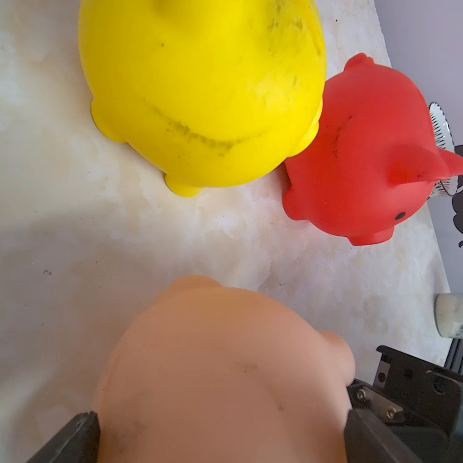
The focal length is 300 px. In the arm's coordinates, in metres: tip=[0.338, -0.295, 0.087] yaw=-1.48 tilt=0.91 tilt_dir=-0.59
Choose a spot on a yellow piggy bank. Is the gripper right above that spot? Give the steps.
Yellow piggy bank: at (207, 74)
Going straight down, the gripper lands at: (217, 432)
Error right in the picture: about -0.008 m
Error up in the picture: about 0.112 m
Picture right, in the arm's axes = (cos(yaw), sin(yaw)) = (cos(-1.48), sin(-1.48)) = (0.091, -0.996)
Picture up, in the arm's axes = (-sin(yaw), cos(yaw)) = (0.996, 0.091)
Move = error right * picture right + error up * picture up = -0.008 * (0.091, -0.996) + 0.112 * (0.996, 0.091) = (0.111, 0.018) m
Target = tip + move = (0.338, -0.295) + (0.111, 0.018) = (0.449, -0.277) m
Distance to move = sqrt(0.111^2 + 0.018^2) = 0.112 m
Lined up (within 0.02 m)? 0.112 >= 0.02, so no
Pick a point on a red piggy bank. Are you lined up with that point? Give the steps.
Red piggy bank: at (366, 172)
Going straight down, the gripper lands at: (217, 432)
Error right in the picture: about 0.127 m
Error up in the picture: about 0.121 m
Picture right, in the arm's axes = (cos(yaw), sin(yaw)) = (cos(-1.48), sin(-1.48)) = (0.091, -0.996)
Picture up, in the arm's axes = (-sin(yaw), cos(yaw)) = (0.996, 0.091)
Move = error right * picture right + error up * picture up = 0.127 * (0.091, -0.996) + 0.121 * (0.996, 0.091) = (0.132, -0.115) m
Target = tip + move = (0.338, -0.295) + (0.132, -0.115) = (0.470, -0.410) m
Distance to move = sqrt(0.132^2 + (-0.115)^2) = 0.175 m
Lined up (within 0.02 m)? 0.175 >= 0.02, so no
